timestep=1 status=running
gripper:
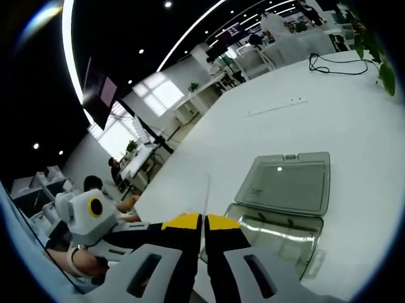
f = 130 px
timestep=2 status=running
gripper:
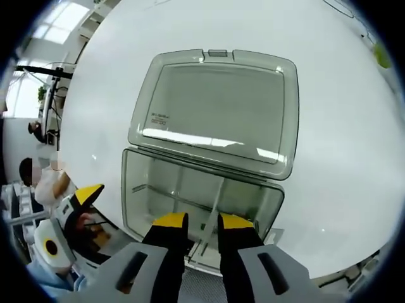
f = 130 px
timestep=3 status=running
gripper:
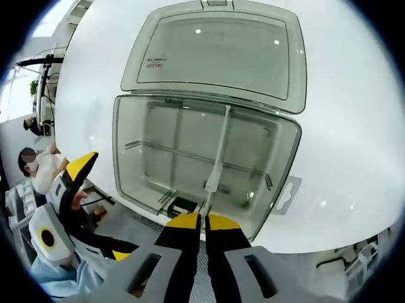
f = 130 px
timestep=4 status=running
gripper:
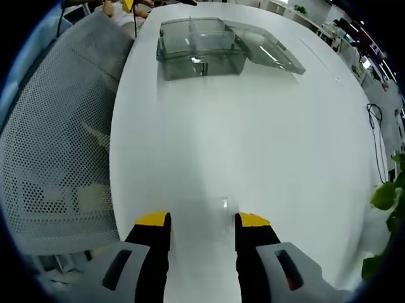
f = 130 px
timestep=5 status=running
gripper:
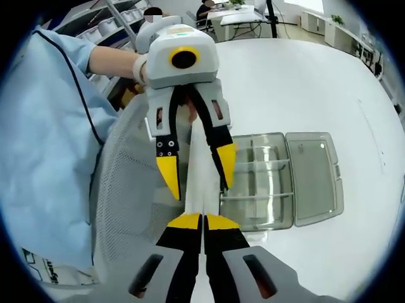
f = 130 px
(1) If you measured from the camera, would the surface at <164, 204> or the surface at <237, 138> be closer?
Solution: the surface at <237, 138>
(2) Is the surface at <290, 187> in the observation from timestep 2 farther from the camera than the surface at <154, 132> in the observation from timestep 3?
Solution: no
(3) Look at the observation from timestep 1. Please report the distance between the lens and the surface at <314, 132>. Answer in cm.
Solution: 23.1cm
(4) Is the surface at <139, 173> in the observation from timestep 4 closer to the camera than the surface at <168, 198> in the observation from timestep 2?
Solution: yes
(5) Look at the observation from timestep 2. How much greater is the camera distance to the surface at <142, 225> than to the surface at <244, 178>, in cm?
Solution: 6.4cm
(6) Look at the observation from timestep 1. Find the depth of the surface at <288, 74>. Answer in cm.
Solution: 54.3cm
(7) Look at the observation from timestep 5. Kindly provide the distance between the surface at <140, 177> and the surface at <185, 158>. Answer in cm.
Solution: 11.5cm
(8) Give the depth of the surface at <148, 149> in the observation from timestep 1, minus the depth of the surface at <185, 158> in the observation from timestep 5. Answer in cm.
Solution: 60.8cm
